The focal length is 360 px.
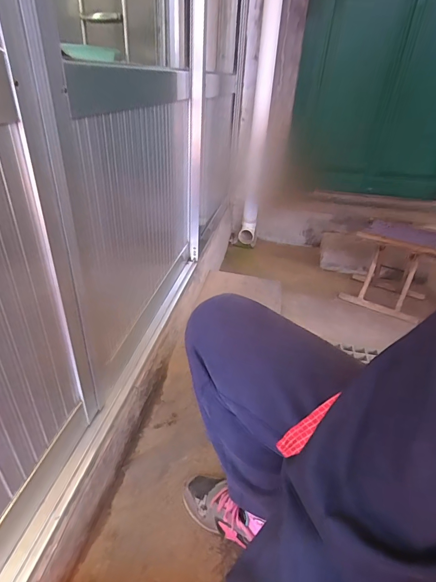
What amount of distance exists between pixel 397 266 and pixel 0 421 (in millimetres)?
1517

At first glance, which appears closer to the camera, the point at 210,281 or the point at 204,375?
the point at 204,375

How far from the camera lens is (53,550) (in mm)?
471

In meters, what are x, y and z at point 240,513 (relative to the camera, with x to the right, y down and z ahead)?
(0.035, 0.352, 0.544)

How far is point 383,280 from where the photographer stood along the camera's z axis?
1.61m

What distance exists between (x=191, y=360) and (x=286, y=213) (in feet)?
5.39

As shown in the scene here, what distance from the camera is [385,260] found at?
59.87 inches

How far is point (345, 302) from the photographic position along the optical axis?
146.3 centimetres

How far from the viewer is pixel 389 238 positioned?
1.35m

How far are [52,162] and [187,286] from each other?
0.72m

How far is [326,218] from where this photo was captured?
6.222ft

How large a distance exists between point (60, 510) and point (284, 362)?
0.42 m

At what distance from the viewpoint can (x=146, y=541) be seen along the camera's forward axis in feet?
1.88

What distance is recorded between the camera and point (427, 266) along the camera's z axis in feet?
5.75

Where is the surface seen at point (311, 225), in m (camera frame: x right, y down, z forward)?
(0.492, -0.342, 1.919)

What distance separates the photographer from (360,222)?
73.31 inches

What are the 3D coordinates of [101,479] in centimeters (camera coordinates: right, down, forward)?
(-20.9, 33.7, 61.0)

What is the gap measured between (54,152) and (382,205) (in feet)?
5.91

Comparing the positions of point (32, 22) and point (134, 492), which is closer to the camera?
point (32, 22)

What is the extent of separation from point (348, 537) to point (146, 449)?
0.58 m

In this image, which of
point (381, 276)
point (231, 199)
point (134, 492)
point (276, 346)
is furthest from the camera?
point (231, 199)

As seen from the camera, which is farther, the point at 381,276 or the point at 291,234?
the point at 291,234

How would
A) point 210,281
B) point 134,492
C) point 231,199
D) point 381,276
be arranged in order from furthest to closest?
point 231,199 → point 381,276 → point 210,281 → point 134,492
